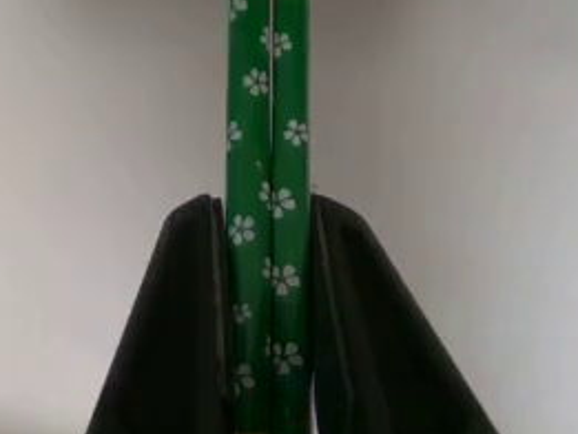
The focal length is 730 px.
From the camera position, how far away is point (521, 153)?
0.712 ft

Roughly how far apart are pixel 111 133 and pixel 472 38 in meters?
0.11

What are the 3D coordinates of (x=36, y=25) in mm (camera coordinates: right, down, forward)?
(-73, -55, 203)

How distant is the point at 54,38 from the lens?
0.670 feet

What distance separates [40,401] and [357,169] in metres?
0.13

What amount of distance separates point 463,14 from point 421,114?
29mm

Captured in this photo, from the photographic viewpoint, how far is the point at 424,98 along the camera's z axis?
213 mm

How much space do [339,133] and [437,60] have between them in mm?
34

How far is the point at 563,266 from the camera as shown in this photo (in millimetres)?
225

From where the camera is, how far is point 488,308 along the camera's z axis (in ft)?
0.74

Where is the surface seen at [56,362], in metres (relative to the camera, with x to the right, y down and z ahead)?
(-0.077, 0.048, 0.231)

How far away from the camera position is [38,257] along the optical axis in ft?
0.73

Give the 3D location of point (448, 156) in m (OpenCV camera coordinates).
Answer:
(0.045, -0.018, 0.217)

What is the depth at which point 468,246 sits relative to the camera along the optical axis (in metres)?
0.22

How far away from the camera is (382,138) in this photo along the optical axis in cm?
21.4

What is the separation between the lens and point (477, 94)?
21.3 centimetres

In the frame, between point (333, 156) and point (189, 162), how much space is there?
0.04m

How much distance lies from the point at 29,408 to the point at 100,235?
0.07 m
